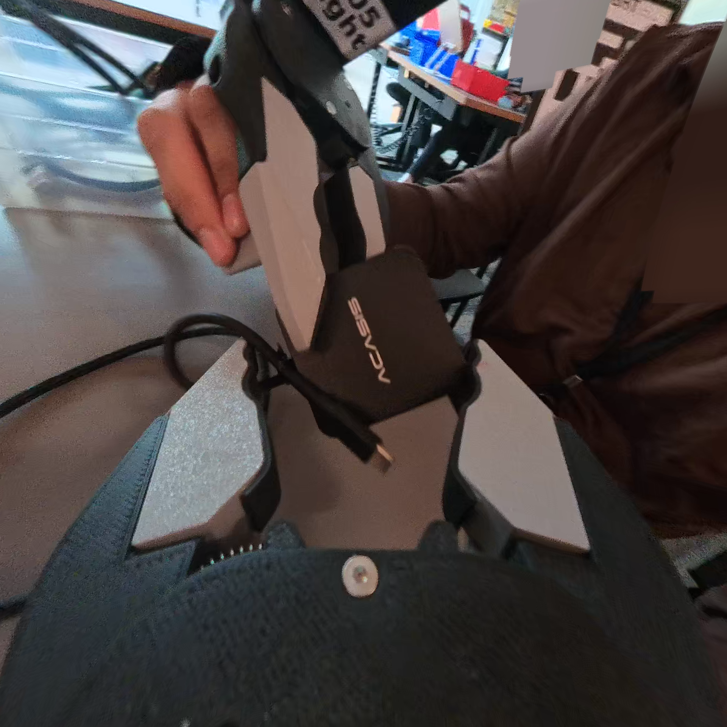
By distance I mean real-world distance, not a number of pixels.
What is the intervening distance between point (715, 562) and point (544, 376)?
1185 mm

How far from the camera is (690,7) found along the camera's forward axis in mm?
2726

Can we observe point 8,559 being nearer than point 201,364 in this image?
Yes

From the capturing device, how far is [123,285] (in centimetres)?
24.9

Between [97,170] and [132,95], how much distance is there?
2.72 inches

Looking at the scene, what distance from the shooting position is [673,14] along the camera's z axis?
0.574 metres

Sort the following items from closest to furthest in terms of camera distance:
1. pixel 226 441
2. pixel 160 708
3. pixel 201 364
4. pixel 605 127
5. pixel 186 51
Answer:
pixel 160 708, pixel 226 441, pixel 186 51, pixel 201 364, pixel 605 127

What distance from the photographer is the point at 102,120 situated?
0.783ft

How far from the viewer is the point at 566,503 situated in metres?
0.064

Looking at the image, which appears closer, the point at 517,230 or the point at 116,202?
the point at 116,202

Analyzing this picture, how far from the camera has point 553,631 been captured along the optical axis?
4.4 cm

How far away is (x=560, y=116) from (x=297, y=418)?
0.405 meters

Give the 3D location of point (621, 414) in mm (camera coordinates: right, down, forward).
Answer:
(244, 48, 288)

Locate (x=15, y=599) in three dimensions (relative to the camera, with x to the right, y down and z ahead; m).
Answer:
(-0.146, 0.099, 0.128)

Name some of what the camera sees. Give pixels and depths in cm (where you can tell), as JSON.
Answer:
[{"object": "pale desk", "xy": [78, 283], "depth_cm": 23.9}, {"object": "black HDMI switch", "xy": [377, 338], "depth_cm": 10.6}, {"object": "black HDMI cable", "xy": [314, 393]}]

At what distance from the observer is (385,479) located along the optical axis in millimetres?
202

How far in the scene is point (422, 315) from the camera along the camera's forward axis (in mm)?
106

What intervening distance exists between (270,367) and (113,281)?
0.160m
